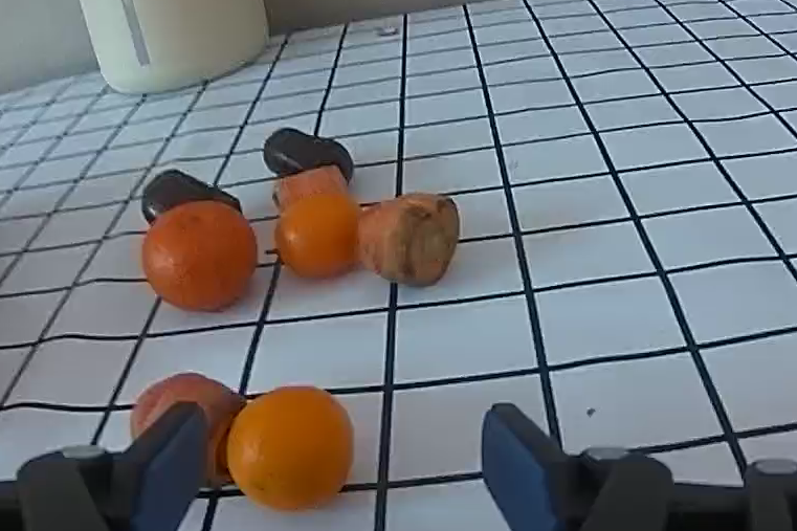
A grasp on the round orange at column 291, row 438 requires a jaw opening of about 3.2 centimeters.
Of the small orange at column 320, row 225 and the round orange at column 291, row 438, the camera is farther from the small orange.
